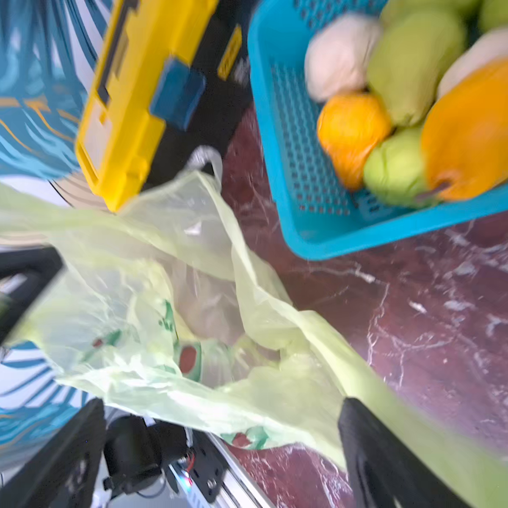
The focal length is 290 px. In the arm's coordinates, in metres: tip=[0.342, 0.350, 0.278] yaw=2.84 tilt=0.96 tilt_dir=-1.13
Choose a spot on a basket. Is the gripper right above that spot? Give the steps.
Basket: at (333, 223)
Spot straight below the gripper: (408, 344)
Error right in the image: about -0.044 m
Error up in the image: about 0.112 m
Image right, in the arm's axes = (cos(yaw), sin(yaw)) = (cos(2.84), sin(2.84)) = (-0.955, 0.297)
Image up, in the arm's axes = (-sin(yaw), cos(yaw)) = (-0.297, -0.955)
Move = error right * image right + error up * image up = -0.044 * (-0.955, 0.297) + 0.112 * (-0.297, -0.955) = (0.009, -0.120) m
Target = tip + move = (0.342, 0.350) + (0.009, -0.120) = (0.351, 0.230) m
Distance to move = sqrt(0.009^2 + (-0.120)^2) = 0.120 m
Lined up (within 0.02 m)? 0.120 >= 0.02, so no
